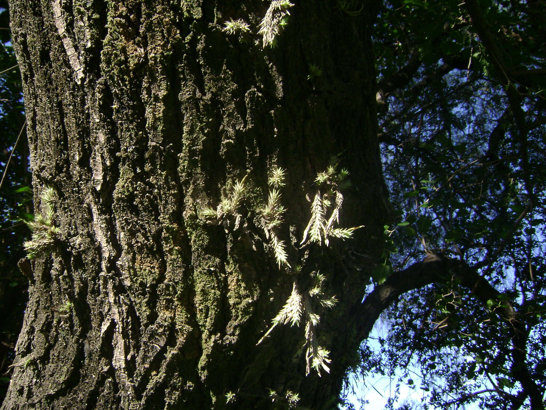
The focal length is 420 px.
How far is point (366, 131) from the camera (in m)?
0.745
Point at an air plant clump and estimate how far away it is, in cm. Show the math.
Pixel: (42, 227)
Edge pixels: (31, 258), (51, 187)
Apparent span = sqrt((51 - 31)^2 + (258 - 187)^2) = 74 px
True span: about 12.1 cm
Depth = focal length * true span / apparent span = 420 * 12.1 / 74 = 68.7 cm
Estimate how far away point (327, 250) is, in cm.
72.3
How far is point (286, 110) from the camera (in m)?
0.674
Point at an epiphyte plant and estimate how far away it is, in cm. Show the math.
Pixel: (275, 215)
Edge pixels: (273, 168), (279, 267)
Apparent span = sqrt((279 - 273)^2 + (267 - 168)^2) = 99 px
True span: about 15.9 cm
Depth = focal length * true span / apparent span = 420 * 15.9 / 99 = 67.5 cm
